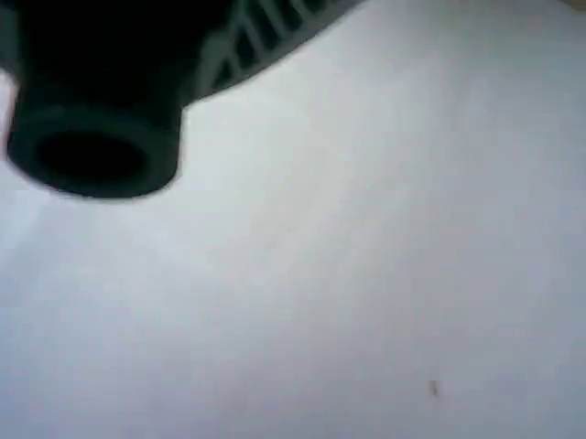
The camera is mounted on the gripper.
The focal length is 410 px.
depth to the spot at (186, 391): 0.26 m
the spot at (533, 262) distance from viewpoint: 0.29 m
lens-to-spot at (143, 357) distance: 0.26 m
